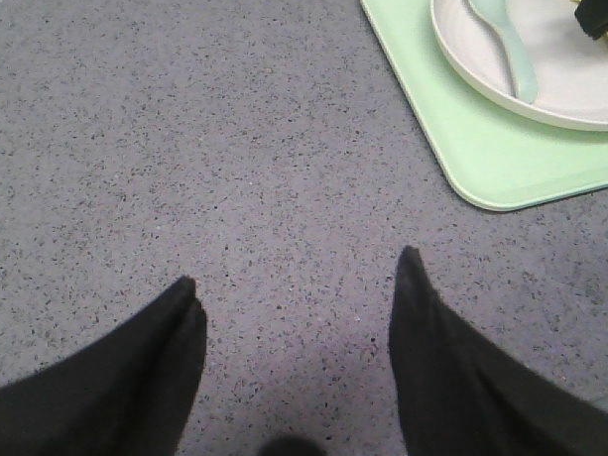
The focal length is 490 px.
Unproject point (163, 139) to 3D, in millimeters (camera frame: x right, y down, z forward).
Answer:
(-107, -68, 369)

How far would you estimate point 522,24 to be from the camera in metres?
0.417

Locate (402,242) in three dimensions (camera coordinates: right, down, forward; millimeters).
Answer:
(65, 10, 325)

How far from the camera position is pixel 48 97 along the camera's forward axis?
1.283 feet

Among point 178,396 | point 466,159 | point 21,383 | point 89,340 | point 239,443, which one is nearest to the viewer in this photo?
point 21,383

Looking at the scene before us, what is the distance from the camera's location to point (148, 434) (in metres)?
0.087

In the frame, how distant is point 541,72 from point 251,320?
0.985ft

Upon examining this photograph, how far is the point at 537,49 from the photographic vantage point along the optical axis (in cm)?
40.2

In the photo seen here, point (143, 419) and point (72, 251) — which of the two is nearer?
point (143, 419)

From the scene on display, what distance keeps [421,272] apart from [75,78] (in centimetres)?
38.4

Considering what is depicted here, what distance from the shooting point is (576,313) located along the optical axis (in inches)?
11.83

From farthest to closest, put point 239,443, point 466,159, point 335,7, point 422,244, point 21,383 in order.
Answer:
point 335,7 → point 466,159 → point 422,244 → point 239,443 → point 21,383

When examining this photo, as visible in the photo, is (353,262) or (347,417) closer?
(347,417)

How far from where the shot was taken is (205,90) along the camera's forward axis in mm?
392

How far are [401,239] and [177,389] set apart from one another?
244 millimetres

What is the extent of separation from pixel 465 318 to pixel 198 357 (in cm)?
22.4

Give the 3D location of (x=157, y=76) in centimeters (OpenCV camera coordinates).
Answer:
(-12.2, -12.5, 40.0)

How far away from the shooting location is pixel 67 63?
409 millimetres

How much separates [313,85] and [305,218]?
0.407 ft

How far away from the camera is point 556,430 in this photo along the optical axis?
64mm

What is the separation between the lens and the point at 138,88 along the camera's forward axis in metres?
0.394

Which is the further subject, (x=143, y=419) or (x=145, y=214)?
(x=145, y=214)

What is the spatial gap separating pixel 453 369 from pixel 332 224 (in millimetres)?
248
